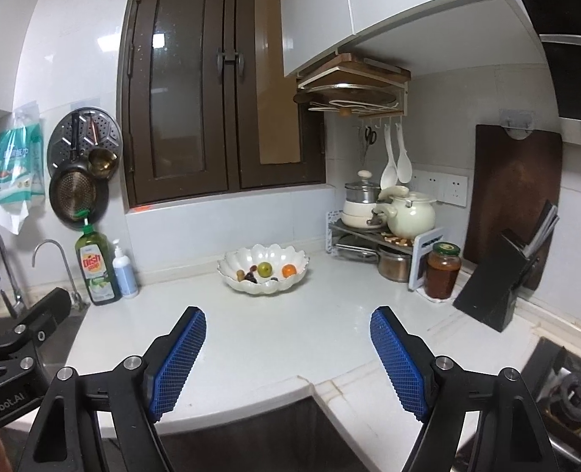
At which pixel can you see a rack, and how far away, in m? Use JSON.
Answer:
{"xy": [367, 234], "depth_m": 0.808}

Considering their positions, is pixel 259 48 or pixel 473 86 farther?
pixel 259 48

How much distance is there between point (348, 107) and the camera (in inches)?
27.63

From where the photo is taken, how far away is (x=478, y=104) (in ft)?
1.683

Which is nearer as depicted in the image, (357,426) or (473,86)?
(357,426)

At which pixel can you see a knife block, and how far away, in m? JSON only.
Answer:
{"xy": [501, 281], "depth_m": 0.447}

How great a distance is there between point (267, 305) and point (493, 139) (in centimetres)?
75.1

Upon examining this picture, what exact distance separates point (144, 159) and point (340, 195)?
74.2 cm

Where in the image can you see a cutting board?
(513,200)

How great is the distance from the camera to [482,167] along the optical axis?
54.6 centimetres

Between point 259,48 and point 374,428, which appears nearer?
point 374,428

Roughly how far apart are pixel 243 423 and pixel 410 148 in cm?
91.2

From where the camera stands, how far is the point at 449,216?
70.2 centimetres

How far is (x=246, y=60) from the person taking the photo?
0.787 metres

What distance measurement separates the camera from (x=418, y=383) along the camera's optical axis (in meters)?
0.066

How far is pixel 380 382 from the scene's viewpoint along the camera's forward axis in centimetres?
39.7

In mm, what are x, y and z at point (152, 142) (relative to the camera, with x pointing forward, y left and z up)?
(752, 463, 315)

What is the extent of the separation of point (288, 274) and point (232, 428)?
0.486m

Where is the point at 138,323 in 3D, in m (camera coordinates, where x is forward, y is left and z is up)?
(0.574, 0.398, -0.228)

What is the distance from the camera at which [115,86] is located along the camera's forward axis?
1.907ft
